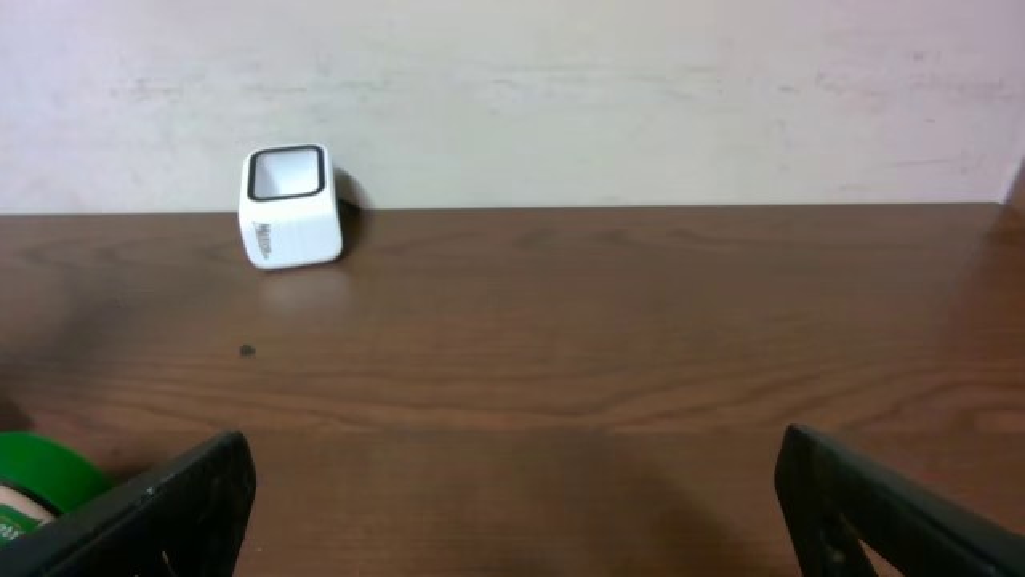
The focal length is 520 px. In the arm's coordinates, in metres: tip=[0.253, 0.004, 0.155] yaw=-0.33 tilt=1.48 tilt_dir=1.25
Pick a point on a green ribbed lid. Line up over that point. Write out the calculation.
Green ribbed lid: at (44, 467)
Going straight down, the gripper lands: below the picture
Error right in the picture ≈ -0.214 m
Error up in the picture ≈ 0.094 m
Picture right, in the arm's axes = (cos(yaw), sin(yaw)) = (cos(-0.33), sin(-0.33)) = (0.946, -0.324)
Picture up, in the arm's axes = (-sin(yaw), cos(yaw)) = (0.324, 0.946)
Move = error right × picture right + error up × picture up = -0.214 × (0.946, -0.324) + 0.094 × (0.324, 0.946) = (-0.172, 0.158) m
New position = tip + move = (0.253, 0.004) + (-0.172, 0.158) = (0.081, 0.162) m
Length of the move = √((-0.172)² + 0.158²) = 0.234 m
Lined up before the move (within 0.02 m)? 0.234 ≥ 0.02, so no
